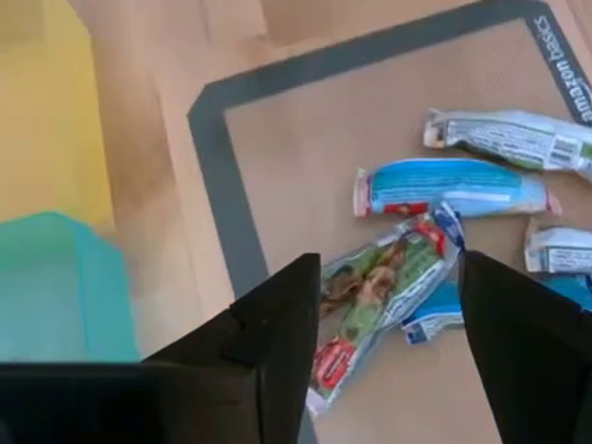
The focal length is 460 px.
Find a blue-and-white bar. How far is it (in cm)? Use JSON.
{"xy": [452, 188], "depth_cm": 29.7}
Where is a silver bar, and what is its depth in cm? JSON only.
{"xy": [527, 143], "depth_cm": 30.7}
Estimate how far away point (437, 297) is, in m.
0.28
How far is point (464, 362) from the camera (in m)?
0.30
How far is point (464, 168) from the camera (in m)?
0.30
